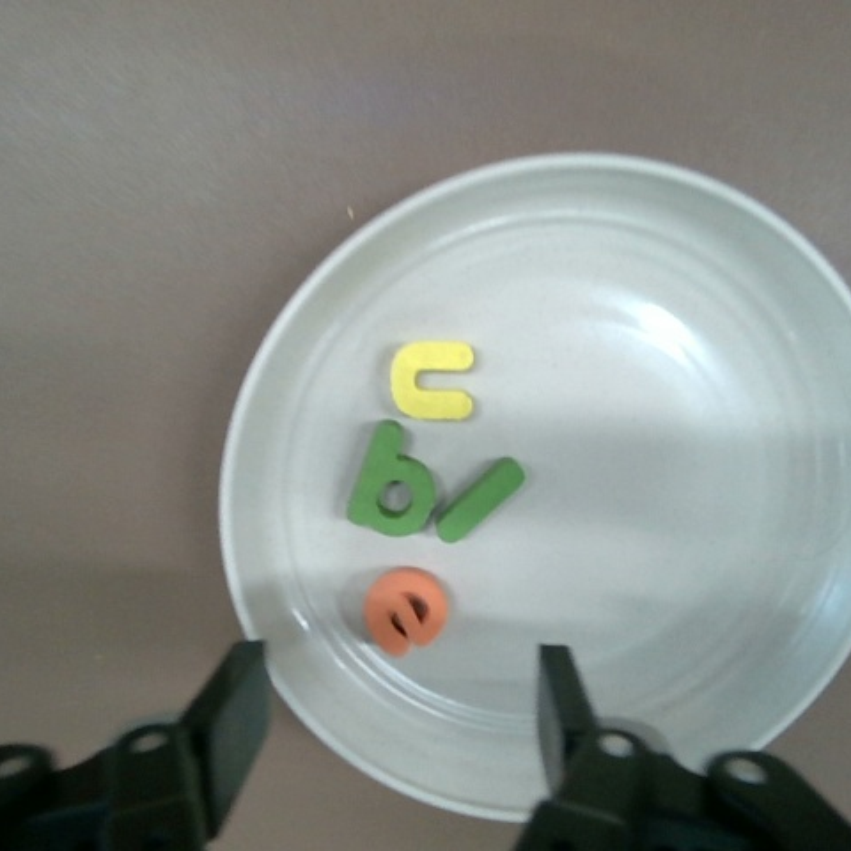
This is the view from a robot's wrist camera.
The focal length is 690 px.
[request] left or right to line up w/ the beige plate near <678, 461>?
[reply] Right.
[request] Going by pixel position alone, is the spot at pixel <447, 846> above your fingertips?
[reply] No.
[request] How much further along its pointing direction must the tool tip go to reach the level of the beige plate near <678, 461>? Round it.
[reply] Close to 6 centimeters.
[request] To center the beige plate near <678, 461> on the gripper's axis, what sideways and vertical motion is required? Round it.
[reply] It's 8 centimeters right and 4 centimeters up.
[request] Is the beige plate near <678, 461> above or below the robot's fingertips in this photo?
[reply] In the photo, the beige plate near <678, 461> is above the robot's fingertips.
